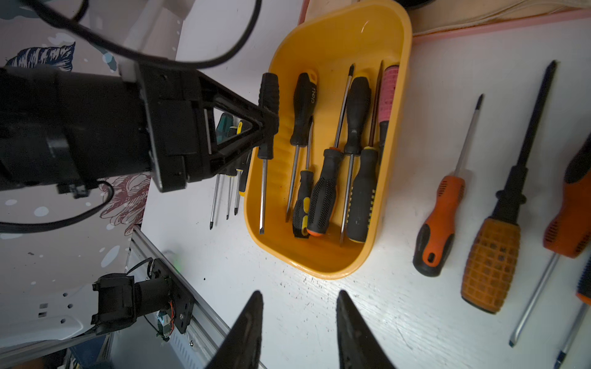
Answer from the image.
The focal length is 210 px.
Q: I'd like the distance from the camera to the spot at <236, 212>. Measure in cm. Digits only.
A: 36.5
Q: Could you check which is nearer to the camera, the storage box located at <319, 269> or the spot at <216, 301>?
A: storage box located at <319, 269>
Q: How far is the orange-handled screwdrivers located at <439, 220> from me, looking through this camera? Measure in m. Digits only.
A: 0.177
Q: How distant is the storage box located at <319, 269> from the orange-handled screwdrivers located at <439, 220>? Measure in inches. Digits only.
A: 4.4
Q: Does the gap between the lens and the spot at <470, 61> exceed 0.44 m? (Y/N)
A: N
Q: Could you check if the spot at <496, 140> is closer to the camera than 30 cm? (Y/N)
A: Y
